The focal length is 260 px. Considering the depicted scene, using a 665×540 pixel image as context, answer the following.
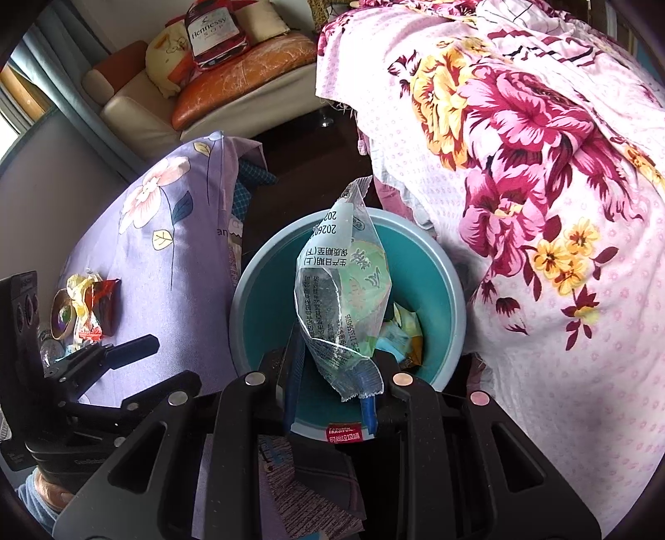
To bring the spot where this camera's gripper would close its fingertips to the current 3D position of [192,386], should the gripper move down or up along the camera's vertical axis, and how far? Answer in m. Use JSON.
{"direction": "down", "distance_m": 0.031}

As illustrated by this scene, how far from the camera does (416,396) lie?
0.068 metres

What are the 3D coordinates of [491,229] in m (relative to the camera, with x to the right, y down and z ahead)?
(0.137, -0.033, 0.182)

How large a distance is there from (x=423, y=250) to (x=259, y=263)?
6.91 inches

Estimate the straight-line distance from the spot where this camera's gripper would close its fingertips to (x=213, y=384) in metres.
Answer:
0.139

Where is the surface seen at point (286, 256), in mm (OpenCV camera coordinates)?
(-50, -14, 299)

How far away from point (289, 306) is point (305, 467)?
9.03 inches

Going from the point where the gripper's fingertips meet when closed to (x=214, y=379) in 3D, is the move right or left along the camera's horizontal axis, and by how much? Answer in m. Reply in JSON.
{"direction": "left", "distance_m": 0.104}

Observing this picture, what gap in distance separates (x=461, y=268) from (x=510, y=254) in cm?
11.9

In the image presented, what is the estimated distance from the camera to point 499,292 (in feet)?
0.534

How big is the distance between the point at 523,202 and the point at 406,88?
17.5 centimetres

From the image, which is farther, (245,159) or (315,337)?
(245,159)

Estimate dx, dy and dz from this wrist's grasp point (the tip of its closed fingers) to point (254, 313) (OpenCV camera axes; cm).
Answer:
(-8.6, 1.6, 15.2)

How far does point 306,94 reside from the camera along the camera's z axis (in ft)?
2.712

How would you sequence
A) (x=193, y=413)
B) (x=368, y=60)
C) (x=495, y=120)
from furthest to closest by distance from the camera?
(x=368, y=60)
(x=495, y=120)
(x=193, y=413)

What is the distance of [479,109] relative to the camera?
14.2cm

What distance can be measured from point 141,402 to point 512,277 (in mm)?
217

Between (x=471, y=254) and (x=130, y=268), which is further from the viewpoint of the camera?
(x=130, y=268)

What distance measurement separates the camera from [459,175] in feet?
0.658

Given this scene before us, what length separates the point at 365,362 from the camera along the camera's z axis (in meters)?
0.090

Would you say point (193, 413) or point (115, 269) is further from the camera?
point (115, 269)

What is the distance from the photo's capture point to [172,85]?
807mm

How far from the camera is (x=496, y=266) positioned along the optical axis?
15.8 cm

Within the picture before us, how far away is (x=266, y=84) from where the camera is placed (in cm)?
73.1

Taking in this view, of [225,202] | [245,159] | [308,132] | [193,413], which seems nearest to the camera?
[193,413]

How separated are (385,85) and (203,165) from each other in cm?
28.3

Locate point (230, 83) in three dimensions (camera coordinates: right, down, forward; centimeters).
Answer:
(-36.7, -68.8, 71.4)
